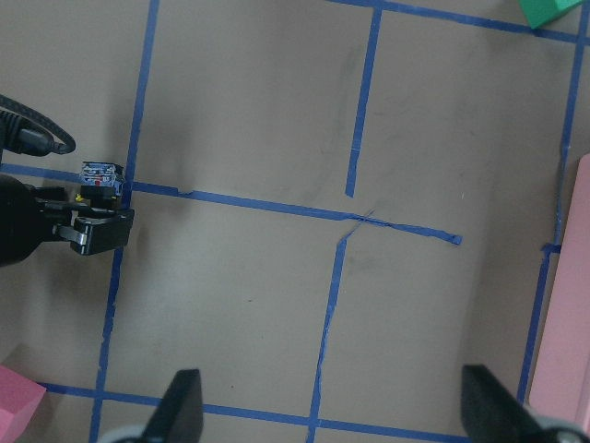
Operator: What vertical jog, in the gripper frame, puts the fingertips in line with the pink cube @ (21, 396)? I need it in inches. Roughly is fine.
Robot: 6 inches down
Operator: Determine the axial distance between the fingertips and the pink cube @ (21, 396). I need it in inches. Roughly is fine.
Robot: 10 inches
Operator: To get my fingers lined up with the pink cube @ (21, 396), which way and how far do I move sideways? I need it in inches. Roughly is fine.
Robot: 12 inches to the left
